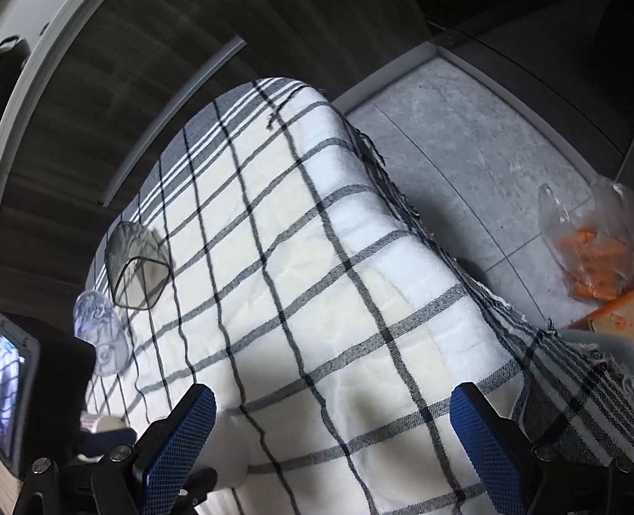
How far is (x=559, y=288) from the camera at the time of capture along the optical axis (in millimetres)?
495

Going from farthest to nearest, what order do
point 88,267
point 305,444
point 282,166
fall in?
point 88,267, point 282,166, point 305,444

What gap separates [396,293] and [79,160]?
846 millimetres

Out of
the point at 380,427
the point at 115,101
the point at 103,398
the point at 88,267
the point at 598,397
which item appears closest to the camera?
the point at 598,397

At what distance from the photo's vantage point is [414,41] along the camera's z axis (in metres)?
0.72

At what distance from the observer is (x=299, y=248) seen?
228 mm

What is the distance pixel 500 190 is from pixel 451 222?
5.51 inches

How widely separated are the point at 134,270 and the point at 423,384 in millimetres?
379

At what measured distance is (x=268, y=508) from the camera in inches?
7.00

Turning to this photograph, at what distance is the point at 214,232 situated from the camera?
29.3 cm

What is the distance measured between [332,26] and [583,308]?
0.84 m

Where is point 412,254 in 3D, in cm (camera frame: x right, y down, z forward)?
(5.6, -0.2, 18.1)

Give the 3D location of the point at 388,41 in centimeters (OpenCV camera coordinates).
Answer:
(18.1, -59.9, 71.0)

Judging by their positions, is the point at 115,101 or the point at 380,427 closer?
the point at 380,427

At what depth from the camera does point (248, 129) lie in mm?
313

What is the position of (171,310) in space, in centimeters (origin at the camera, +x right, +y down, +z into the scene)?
(-15.2, 5.1, 30.2)

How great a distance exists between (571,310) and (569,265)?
9.8 centimetres

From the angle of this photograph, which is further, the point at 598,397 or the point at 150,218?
the point at 150,218

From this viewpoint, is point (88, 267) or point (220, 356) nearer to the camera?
point (220, 356)

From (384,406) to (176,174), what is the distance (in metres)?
0.36

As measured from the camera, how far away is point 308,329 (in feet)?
0.67

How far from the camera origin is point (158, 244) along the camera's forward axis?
0.34 m

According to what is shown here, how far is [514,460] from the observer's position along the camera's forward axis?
0.184 ft
